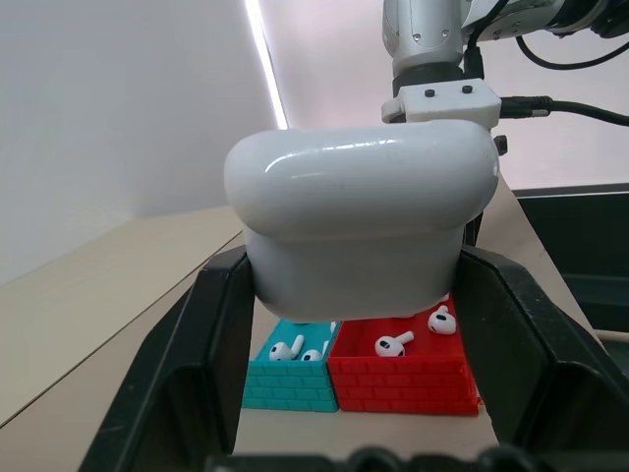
If you measured from the camera, would point (455, 258) or point (390, 338) be closer? Point (455, 258)
How much larger is the depth of point (276, 367) than that of point (192, 303)? 0.148 m
Next, the distance between point (518, 334) and point (276, 367). 0.172 m
how far apart point (455, 258) and point (390, 338) 0.169 m
